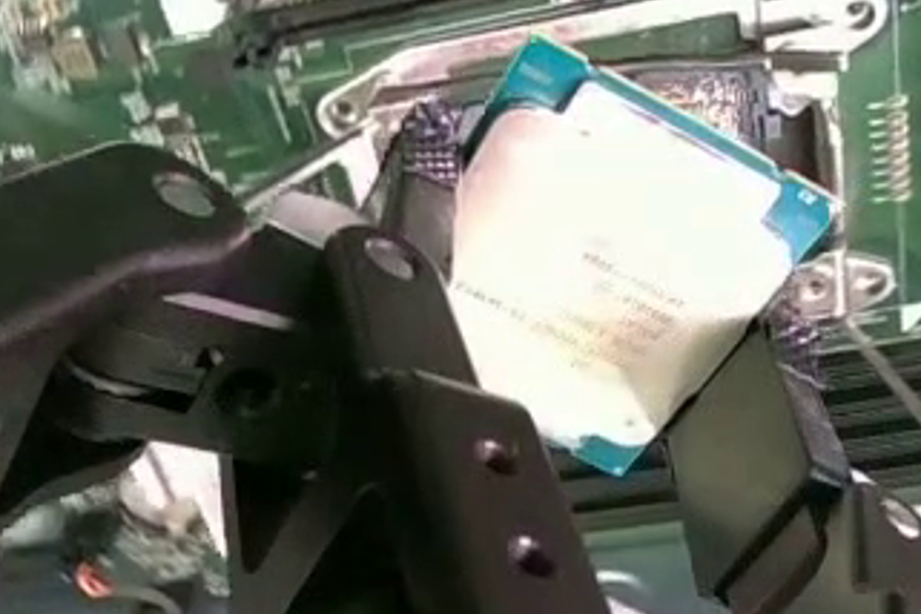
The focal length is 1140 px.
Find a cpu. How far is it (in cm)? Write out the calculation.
Position in the image: (615, 265)
Opposite edges: (457, 182), (735, 343)
Size in pixels = sqrt((735 - 457)**2 + (343 - 182)**2) = 321 px
Real size ~ 4.3 cm
Distance = focal length * real size / size in pixels = 1140 * 4.3 / 321 = 15.3 cm
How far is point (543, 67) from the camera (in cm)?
13.6
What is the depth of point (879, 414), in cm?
24.6
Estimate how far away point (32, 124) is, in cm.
21.5
